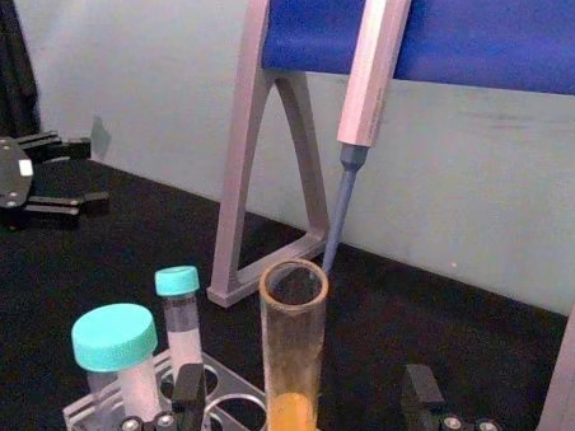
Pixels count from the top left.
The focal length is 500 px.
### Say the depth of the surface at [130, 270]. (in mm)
514 millimetres

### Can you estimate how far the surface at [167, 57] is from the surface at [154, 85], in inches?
2.1 inches

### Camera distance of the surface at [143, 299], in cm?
46.3 centimetres

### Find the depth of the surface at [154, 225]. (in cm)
61.7 centimetres

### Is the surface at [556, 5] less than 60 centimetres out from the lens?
Yes

